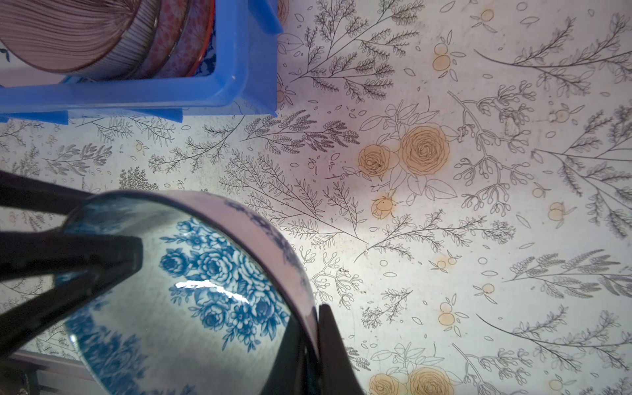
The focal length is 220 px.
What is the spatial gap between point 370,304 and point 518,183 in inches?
6.13

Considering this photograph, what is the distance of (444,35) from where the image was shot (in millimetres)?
177

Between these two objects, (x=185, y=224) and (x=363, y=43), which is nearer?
(x=185, y=224)

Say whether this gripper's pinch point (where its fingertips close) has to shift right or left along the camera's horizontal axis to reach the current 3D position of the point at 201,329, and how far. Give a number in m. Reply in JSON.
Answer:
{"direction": "left", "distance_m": 0.064}

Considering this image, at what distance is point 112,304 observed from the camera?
109 mm

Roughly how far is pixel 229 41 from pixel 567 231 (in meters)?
0.266

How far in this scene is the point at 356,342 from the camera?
8.47 inches

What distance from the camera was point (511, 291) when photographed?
0.601 feet

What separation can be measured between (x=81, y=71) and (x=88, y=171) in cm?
20.6

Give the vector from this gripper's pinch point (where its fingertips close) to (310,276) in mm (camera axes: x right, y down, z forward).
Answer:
(-1, 27, 124)

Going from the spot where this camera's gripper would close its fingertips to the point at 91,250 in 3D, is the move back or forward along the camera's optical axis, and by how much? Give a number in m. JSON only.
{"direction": "back", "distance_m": 0.018}

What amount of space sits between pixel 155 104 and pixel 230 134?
96 mm

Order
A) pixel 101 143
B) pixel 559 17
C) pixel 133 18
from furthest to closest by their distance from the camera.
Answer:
pixel 101 143 → pixel 559 17 → pixel 133 18

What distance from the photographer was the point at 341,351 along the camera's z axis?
0.223 ft

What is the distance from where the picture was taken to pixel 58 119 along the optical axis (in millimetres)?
236

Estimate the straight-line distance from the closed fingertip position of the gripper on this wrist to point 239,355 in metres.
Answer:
0.064

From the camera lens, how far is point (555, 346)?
180 millimetres

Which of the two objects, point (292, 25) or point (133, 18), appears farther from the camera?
point (292, 25)

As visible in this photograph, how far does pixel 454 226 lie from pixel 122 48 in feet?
0.827

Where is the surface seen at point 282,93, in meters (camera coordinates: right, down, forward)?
(-0.028, -0.087, 0.208)

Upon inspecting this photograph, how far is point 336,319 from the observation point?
217mm

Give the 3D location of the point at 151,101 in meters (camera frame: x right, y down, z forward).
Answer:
(-0.091, -0.048, 0.125)

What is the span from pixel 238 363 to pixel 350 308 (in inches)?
4.65

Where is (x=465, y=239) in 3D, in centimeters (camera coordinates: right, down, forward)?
(12.9, 3.7, 18.7)

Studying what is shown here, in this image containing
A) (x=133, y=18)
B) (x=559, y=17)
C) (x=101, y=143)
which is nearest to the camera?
(x=133, y=18)

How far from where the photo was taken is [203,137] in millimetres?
230

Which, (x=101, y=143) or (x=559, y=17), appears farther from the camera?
(x=101, y=143)
